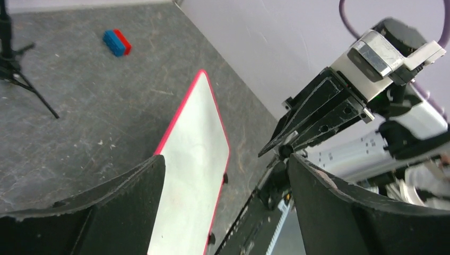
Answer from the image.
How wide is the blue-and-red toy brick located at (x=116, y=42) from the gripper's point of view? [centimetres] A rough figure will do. ~5 centimetres
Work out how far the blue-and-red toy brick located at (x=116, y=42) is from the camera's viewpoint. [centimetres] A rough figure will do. ~60 centimetres
